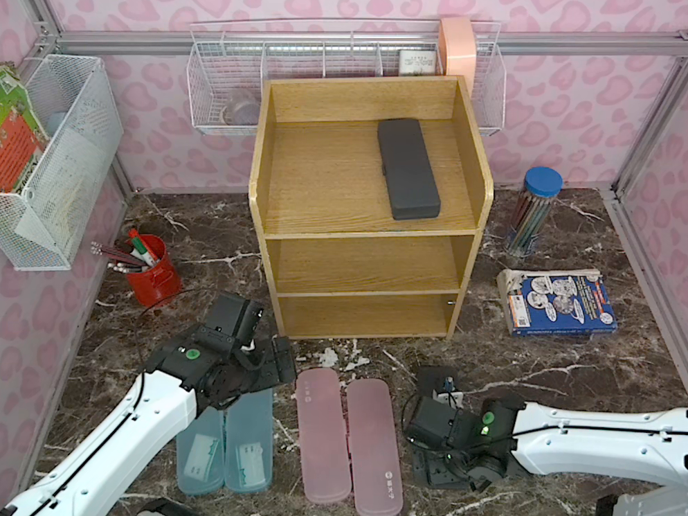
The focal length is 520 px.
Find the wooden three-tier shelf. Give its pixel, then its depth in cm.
(342, 267), 88.6 cm
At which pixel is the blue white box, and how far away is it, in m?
(534, 301), 1.001 m
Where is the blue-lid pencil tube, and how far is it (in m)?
(543, 184), 0.964 m
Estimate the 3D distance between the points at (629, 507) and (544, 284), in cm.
46.4
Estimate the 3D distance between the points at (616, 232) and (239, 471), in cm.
92.1
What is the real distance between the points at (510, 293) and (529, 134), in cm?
38.1
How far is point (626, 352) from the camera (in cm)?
96.0
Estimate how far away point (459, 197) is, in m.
0.78
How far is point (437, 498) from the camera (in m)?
0.81
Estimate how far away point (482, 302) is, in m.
1.03
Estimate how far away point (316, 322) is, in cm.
98.8
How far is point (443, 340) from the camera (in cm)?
98.2
